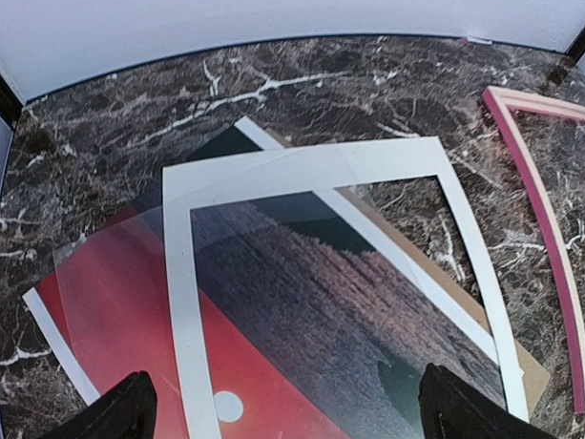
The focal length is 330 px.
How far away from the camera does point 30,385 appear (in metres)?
0.209

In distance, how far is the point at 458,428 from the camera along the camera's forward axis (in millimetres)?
68

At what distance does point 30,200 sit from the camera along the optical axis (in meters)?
0.284

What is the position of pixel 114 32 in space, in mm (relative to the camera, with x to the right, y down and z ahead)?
(-230, -243, 334)

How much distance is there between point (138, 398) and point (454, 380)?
0.093 meters

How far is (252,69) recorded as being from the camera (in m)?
0.375

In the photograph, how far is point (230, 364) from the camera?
9.40 inches

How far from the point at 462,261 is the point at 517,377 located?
13.4cm

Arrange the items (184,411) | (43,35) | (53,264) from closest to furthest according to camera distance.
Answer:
(184,411)
(53,264)
(43,35)

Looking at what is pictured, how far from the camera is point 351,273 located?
0.907ft

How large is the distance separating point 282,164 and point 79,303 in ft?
0.764

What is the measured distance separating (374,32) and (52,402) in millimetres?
621

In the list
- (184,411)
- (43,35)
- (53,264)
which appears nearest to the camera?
(184,411)

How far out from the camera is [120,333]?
0.786 feet

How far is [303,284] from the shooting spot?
270mm

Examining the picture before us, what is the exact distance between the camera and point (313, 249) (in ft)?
0.928

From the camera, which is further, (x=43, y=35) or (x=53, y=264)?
(x=43, y=35)

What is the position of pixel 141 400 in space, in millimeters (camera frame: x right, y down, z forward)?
(-46, 55, 82)

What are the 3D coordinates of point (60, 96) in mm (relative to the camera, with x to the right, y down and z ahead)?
(-315, -168, 347)

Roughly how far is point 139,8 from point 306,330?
16.13 inches

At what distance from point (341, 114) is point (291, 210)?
0.136 metres

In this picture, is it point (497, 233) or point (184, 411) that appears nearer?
point (184, 411)

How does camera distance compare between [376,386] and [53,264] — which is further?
[53,264]
